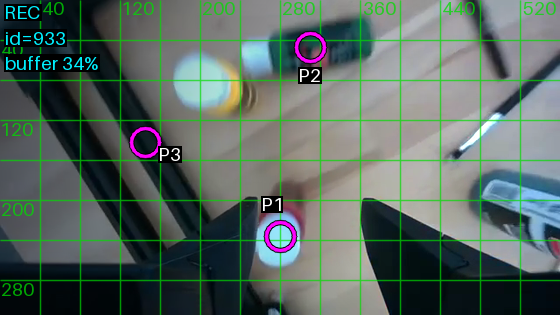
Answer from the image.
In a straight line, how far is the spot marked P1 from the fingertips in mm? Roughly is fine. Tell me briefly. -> Close to 58 mm.
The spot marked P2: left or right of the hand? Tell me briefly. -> Right!
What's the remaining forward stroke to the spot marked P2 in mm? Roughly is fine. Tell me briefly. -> Something like 131 mm.
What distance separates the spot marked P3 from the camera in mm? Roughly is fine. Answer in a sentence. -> It's roughly 247 mm from the lens.
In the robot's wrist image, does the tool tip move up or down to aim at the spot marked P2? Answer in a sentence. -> It has to go up to point at the spot marked P2.
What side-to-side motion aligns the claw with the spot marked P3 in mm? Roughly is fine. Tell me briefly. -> Best guess: 132 mm to the left.
